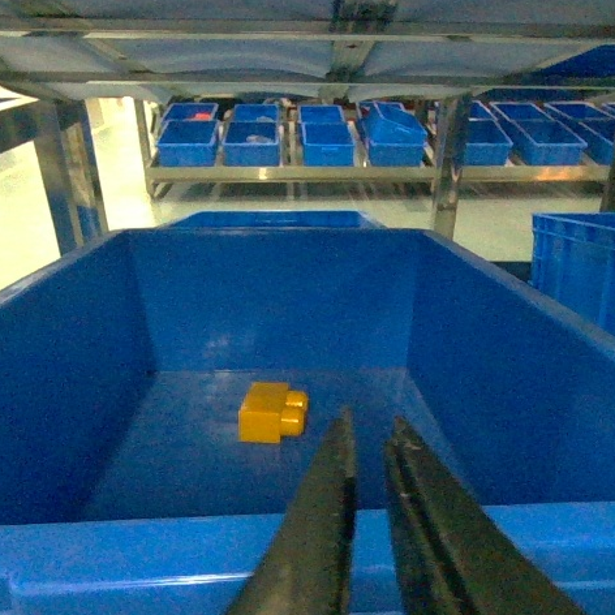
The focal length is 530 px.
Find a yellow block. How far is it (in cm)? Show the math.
Pixel: (271, 412)
Opposite edges: (239, 413), (306, 413)
Span in the image = 306 - 239 = 67 px
Physical span: about 6.3 cm
Distance = focal length * physical span / span in the image = 530 * 6.3 / 67 = 49.8 cm
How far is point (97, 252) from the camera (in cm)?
48.5
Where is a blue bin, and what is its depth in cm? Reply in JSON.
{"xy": [177, 550], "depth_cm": 13.1}
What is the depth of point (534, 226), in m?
1.017
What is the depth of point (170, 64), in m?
0.585
